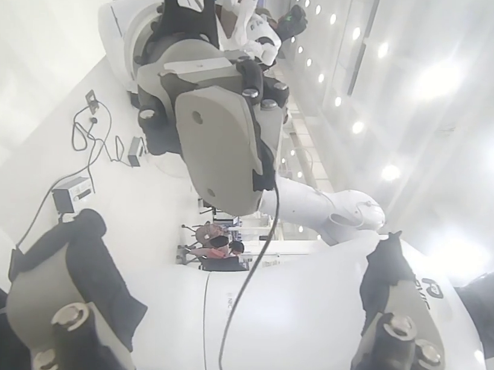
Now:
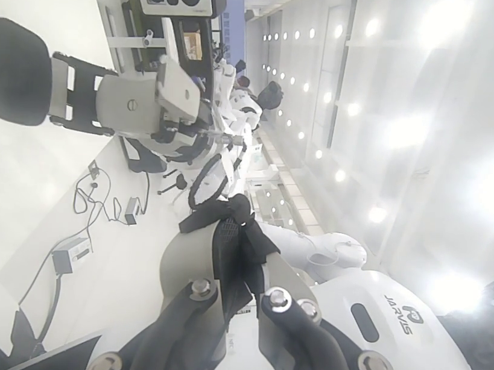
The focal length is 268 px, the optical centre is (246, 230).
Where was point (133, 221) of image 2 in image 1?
[137, 163]
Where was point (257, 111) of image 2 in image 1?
[276, 43]
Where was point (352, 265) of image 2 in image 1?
[368, 227]
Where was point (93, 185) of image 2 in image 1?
[93, 120]
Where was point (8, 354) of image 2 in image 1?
[6, 291]
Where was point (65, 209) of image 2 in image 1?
[62, 144]
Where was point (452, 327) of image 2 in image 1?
[469, 301]
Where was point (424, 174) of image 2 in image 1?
[449, 131]
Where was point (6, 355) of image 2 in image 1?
[5, 291]
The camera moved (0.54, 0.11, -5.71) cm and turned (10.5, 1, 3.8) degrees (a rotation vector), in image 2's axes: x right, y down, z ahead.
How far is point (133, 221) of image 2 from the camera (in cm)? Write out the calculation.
In image 1: (137, 163)
Lens distortion: small
Corrected for the turn = (137, 163) rotated by (-10.5, -1, -3.8) degrees = (132, 220)
Shift in x = 132 - 133 = -1 px, too small to triangulate
Depth ≈ 261.6 cm
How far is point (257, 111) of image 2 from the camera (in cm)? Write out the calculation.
In image 1: (276, 43)
Lens distortion: small
Corrected for the turn = (276, 43) rotated by (-10.5, -1, -3.8) degrees = (259, 107)
Shift in y = 107 - 111 = -4 px, too small to triangulate
Depth ≈ 248.8 cm
